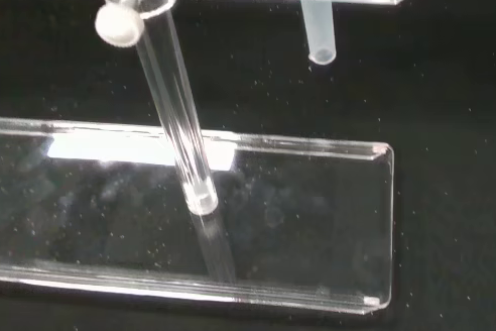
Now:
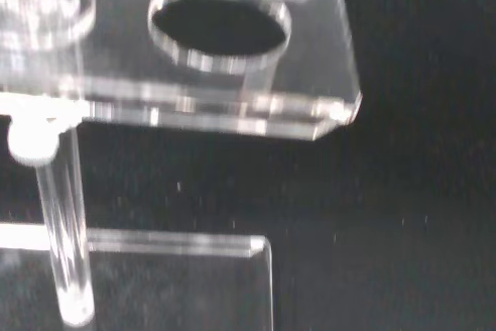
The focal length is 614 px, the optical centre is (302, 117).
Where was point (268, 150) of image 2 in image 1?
[391, 58]
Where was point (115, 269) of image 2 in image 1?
[238, 168]
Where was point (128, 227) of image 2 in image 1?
[250, 130]
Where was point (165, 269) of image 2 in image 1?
[286, 169]
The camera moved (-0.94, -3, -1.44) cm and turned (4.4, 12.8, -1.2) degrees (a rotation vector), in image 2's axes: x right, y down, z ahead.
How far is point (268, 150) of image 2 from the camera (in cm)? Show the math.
In image 1: (391, 58)
Lens distortion: small
With the camera's turn undone = (391, 58) rotated by (-4.4, -12.8, 1.2) degrees = (254, 106)
Shift in y = 106 − 150 = -44 px
Pixels from centre = 106 − 117 = -11 px
Depth = (focal length × move down − pixels from centre × move ahead) ÷ shift = (614 × (-3) − (-11) × (-1.44)) ÷ (-44) = (-1842 − 15.84) ÷ (-44) = -1857.84 ÷ (-44) = 42.2 cm
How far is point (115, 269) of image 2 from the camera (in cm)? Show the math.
In image 1: (238, 168)
Lens distortion: small
With the camera's turn undone = (238, 168) rotated by (-4.4, -12.8, 1.2) degrees = (90, 217)
Shift in y = 217 − 269 = -52 px
Pixels from centre = 217 − 117 = 100 px
Depth = (focal length × move down − pixels from centre × move ahead) ÷ shift = (614 × (-3) − 100 × (-1.44)) ÷ (-52) = (-1842 − (-144)) ÷ (-52) = -1698 ÷ (-52) = 32.7 cm
